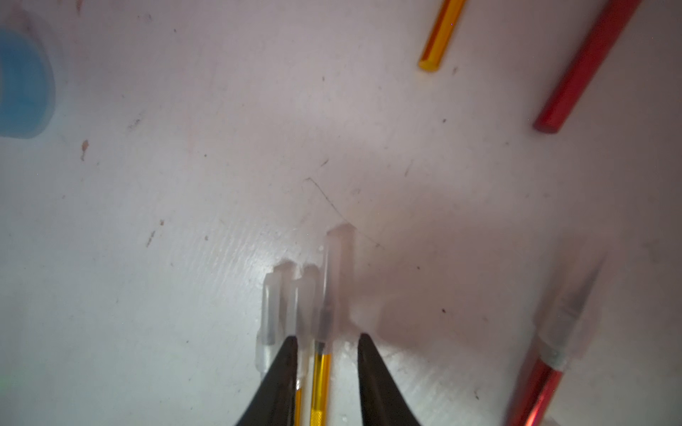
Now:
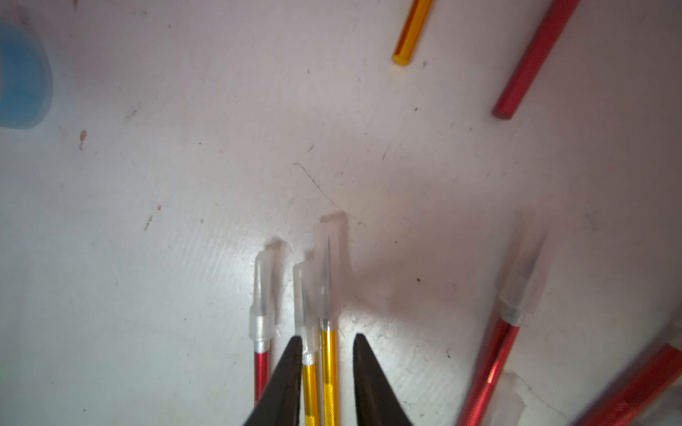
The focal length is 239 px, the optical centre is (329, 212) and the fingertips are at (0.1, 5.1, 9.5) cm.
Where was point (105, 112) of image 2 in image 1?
[107, 121]
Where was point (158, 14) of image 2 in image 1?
[162, 16]
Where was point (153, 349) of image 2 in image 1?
[154, 371]
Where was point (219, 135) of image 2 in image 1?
[225, 147]
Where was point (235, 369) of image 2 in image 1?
[239, 397]
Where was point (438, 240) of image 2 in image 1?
[467, 267]
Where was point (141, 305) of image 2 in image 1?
[142, 324]
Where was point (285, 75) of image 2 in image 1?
[297, 83]
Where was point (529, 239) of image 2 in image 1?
[578, 270]
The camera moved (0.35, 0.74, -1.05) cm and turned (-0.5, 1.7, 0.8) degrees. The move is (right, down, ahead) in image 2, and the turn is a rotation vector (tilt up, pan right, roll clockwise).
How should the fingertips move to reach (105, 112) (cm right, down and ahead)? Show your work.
In image 1: (107, 121)
Lens distortion: small
Corrected for the turn = (107, 121) rotated by (0.5, -1.7, -0.8) degrees = (91, 119)
Shift in x = 91 - 105 = -14 px
Pixels from centre = 91 - 329 = -238 px
Depth = (focal length × move right - pixels from centre × move ahead) / shift = (239 × 0.35 - (-238) × (-1.05)) / (-14) = (83.65 - 249.9) / (-14) = -166.25 / (-14) = 11.9 cm
Right of the camera ≈ -11.2 cm
Down from the camera ≈ -4.6 cm
Offset = (right, down, depth) - fingertips = (-11.2, -4.6, 11.9) - (0.1, 5.1, 9.5) = (-11.3, -9.7, 2.4) cm
Between the fingers? no
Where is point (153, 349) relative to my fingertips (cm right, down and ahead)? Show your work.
In image 1: (154, 371)
Lens distortion: small
Corrected for the turn = (154, 371) rotated by (0.5, -1.7, -0.8) degrees = (146, 374)
Shift in y = 374 - 349 = 25 px
Pixels from centre = 374 - 212 = 162 px
Depth = (focal length × move down - pixels from centre × move ahead) / shift = (239 × 0.74 - 162 × (-1.05)) / 25 = (176.86 - (-170.1)) / 25 = 346.96 / 25 = 13.9 cm
Right of the camera ≈ -10.2 cm
Down from the camera ≈ 7.5 cm
Offset = (right, down, depth) - fingertips = (-10.2, 7.5, 13.9) - (0.1, 5.1, 9.5) = (-10.3, 2.4, 4.4) cm
Between the fingers? no
